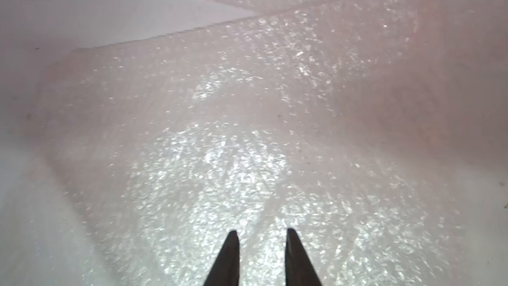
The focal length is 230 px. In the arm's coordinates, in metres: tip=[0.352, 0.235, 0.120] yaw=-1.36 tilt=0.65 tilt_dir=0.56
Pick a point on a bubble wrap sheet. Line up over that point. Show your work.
Bubble wrap sheet: pixel (259, 126)
Spot straight below the gripper: (296, 193)
Offset right in the picture: about -0.032 m
Offset up in the picture: about 0.054 m
Picture right, in the arm's axes = (cos(yaw), sin(yaw)) = (cos(-1.36), sin(-1.36)) = (0.209, -0.978)
Picture up, in the arm's axes = (-sin(yaw), cos(yaw)) = (0.978, 0.209)
Move = offset right * picture right + offset up * picture up = -0.032 * (0.209, -0.978) + 0.054 * (0.978, 0.209) = (0.046, 0.043) m
New position = tip + move = (0.352, 0.235) + (0.046, 0.043) = (0.398, 0.278) m
Length of the move = sqrt(0.046^2 + 0.043^2) = 0.063 m
Lined up to begin with (within 0.02 m)? 0.063 >= 0.02, so no
